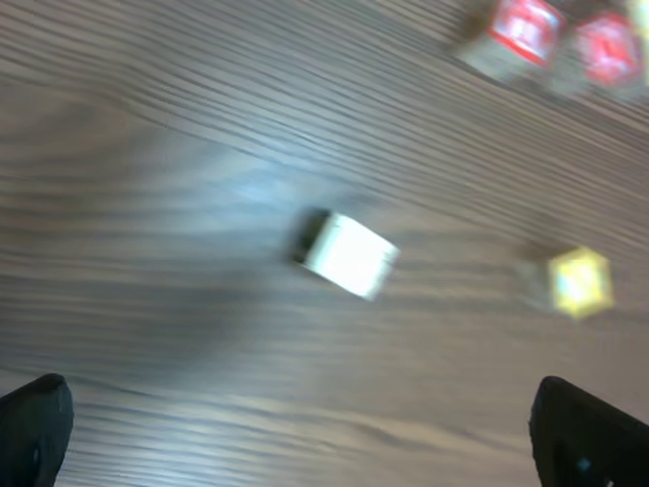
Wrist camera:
Question: Estimate how far the point at (231,102) lies from the point at (354,148) in the physical scene.
Answer: 0.067m

Question: How much farther into the scene does the point at (583,94) lie than the point at (267,49)?
Answer: 0.073m

Question: The point at (7,52) is how far from the camera?
Answer: 0.172m

Question: Could you work out the distance between the point at (7,52) and the point at (625,203)?
Answer: 0.363m

Question: Taking depth into account, what's the distance between the point at (250,275) and the point at (583,94)?
Answer: 0.236m

Question: At what distance from the camera does the point at (250,275) appear?
Answer: 0.219m

